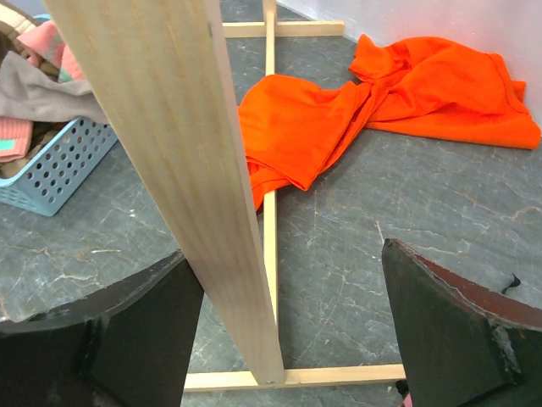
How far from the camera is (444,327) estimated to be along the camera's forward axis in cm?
8.5

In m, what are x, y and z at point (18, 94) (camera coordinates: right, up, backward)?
(-0.286, 0.124, -0.437)

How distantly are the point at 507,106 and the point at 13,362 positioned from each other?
62.0 cm

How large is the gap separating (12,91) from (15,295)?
228 millimetres

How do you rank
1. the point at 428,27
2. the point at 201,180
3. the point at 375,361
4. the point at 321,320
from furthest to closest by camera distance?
the point at 428,27, the point at 321,320, the point at 375,361, the point at 201,180

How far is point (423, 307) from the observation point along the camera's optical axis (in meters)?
0.099

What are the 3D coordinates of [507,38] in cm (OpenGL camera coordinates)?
(34.1, 23.7, -49.9)

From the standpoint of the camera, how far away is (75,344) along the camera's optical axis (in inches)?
2.52

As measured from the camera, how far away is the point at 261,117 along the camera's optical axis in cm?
47.5

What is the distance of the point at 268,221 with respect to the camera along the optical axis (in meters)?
0.401

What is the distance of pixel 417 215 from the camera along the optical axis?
44.5 cm

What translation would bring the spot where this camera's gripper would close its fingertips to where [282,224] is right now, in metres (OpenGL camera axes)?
(0.005, -0.008, -0.301)

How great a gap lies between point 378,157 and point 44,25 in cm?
43.4

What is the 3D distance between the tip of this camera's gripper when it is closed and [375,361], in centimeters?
26.4

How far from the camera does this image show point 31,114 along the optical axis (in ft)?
1.417

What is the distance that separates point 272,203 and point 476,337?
1.144 ft

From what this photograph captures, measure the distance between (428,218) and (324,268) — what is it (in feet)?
0.489

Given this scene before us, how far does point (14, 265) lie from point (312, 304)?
1.122 feet

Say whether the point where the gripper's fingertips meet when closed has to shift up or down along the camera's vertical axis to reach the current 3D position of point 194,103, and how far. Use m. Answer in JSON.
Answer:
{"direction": "up", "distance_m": 0.037}

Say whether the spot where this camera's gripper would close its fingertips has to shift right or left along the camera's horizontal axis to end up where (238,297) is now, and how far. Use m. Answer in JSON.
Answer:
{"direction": "left", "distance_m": 0.023}

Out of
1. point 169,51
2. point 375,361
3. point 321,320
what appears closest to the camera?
point 169,51

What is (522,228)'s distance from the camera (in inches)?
16.78

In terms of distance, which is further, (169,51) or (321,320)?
(321,320)

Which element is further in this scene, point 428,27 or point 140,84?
point 428,27

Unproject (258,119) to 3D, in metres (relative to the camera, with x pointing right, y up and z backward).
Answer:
(-0.015, 0.107, -0.475)

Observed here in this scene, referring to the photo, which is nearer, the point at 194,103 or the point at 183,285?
the point at 194,103

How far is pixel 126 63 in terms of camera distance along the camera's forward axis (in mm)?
66
